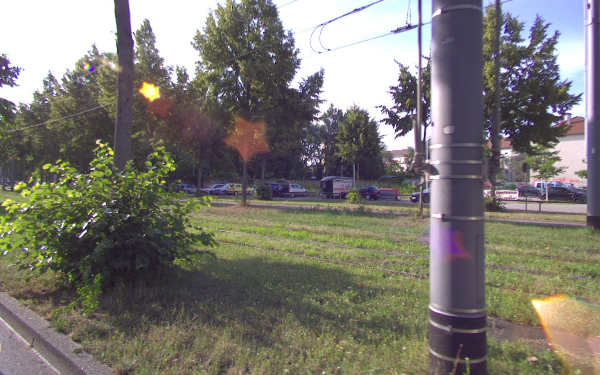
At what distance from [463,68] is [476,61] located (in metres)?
0.09

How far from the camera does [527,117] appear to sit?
2187cm

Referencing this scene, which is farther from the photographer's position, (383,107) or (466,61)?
(383,107)

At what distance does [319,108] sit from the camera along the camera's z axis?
21.6 metres

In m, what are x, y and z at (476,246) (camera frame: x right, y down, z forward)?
(3.98, 1.28, 8.90)

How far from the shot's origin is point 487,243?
30.8 feet

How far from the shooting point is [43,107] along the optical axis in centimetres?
3769

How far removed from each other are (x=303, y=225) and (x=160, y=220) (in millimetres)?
7764

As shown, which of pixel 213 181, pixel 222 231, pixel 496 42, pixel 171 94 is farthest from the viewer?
pixel 213 181

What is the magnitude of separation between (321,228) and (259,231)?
87.0 inches

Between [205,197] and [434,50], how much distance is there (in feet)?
14.2

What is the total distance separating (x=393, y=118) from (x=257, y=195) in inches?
857

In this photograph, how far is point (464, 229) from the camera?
11.9 meters

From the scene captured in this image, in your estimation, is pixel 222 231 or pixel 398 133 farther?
pixel 398 133

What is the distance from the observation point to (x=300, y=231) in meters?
11.4

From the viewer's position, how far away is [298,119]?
19.8 m

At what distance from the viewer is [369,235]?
10703mm

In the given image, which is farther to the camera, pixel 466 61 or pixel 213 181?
pixel 213 181

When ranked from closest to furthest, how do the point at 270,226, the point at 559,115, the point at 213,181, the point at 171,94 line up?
the point at 270,226, the point at 559,115, the point at 171,94, the point at 213,181

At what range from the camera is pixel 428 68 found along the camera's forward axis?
267 cm

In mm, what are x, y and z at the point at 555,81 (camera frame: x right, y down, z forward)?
(13182, -5308, 20154)

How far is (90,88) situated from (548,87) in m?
33.3

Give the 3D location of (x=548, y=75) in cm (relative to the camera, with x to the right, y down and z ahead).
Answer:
(1291, -567, 2031)
